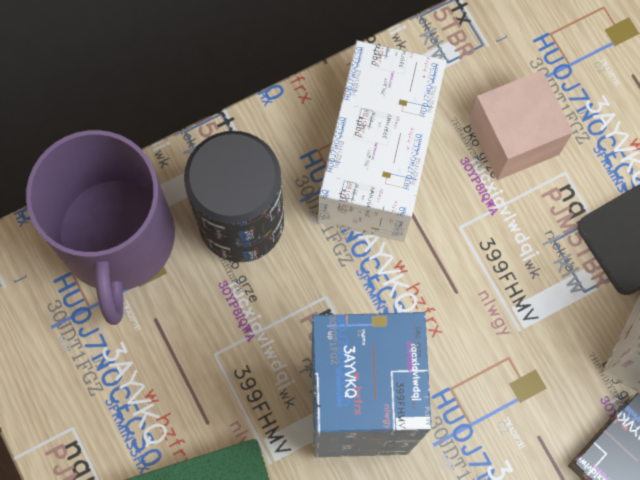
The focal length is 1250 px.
In this photo, of the mug at pixel <101, 213> and the surface at <33, 152>, the more distant one is the surface at <33, 152>.
The surface at <454, 311> lies at a distance from the can at pixel <236, 195> of about 208 mm.
The box at pixel <380, 141> lies at roughly 899 mm from the camera.
The estimated depth of the can at pixel <236, 195> from the camera is 840 mm.
The distance between the lens and the surface at <424, 152> is 897 mm.
A string stretched from the mug at pixel <101, 213> to the surface at <33, 152> would measure 606 mm.
The distance from the camera to the surface at <367, 134> is 900 mm.
The surface at <132, 225> is at a depth of 956 mm.
